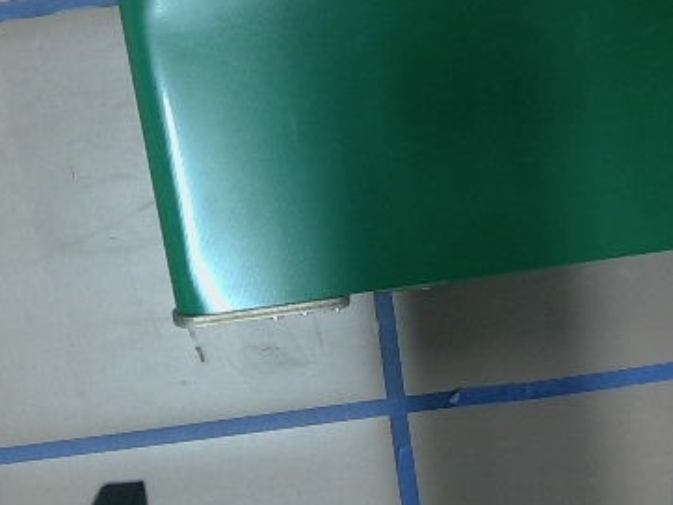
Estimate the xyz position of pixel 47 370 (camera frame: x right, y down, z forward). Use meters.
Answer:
(-0.158, 0.064, 0.478)

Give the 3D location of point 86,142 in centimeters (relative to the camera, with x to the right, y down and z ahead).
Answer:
(-13.0, -5.8, 44.5)

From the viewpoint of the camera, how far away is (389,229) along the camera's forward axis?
38.1 cm

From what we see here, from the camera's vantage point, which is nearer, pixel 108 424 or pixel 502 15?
pixel 502 15

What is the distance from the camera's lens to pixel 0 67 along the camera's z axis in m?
0.436

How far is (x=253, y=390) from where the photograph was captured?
480mm

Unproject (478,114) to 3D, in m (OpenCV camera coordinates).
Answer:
(0.061, -0.060, 0.369)

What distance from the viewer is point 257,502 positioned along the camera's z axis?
497mm

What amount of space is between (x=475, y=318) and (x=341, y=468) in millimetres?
114

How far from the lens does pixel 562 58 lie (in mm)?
363

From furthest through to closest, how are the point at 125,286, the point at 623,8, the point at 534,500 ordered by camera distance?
the point at 534,500 → the point at 125,286 → the point at 623,8

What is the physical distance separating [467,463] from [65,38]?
1.030 feet

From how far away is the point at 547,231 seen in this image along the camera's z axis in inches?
14.95

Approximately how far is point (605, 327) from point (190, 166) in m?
0.241

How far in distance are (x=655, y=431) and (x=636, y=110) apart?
0.664ft

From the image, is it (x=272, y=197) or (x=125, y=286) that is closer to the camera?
(x=272, y=197)

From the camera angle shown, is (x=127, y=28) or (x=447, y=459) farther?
(x=447, y=459)

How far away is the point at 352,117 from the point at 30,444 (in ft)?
0.888

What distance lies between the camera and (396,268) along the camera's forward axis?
38.4 centimetres

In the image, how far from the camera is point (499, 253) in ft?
1.254

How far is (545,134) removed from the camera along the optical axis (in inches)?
14.59

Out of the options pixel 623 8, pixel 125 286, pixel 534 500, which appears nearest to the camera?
pixel 623 8

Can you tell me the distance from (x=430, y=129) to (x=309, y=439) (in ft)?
0.666
